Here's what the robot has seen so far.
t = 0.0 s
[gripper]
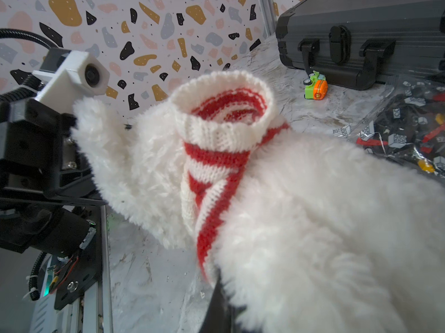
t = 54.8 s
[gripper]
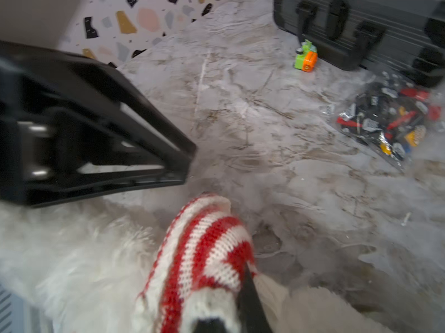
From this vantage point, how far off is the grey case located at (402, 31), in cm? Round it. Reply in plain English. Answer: Estimated at 25 cm.
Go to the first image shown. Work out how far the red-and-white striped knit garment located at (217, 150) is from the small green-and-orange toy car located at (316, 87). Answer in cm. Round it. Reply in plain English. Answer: Best guess: 32 cm.
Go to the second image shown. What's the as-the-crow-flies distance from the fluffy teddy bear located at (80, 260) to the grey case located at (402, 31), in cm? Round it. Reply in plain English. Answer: Straight line: 40 cm.
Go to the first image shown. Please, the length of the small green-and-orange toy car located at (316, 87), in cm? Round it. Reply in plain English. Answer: close to 5 cm
